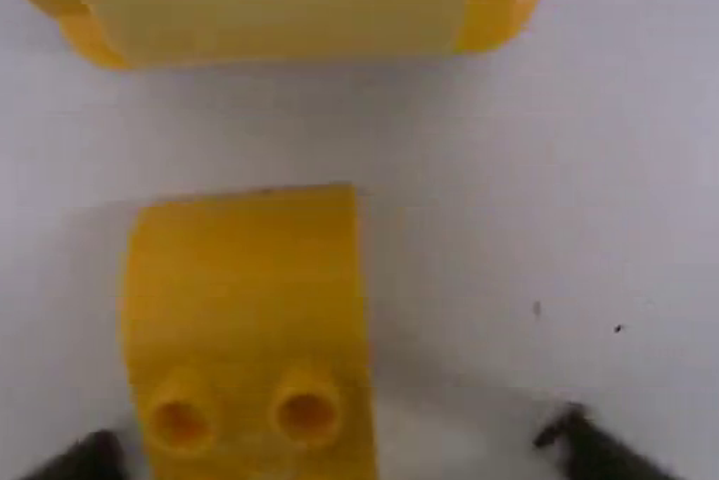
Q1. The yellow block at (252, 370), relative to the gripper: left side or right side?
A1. left

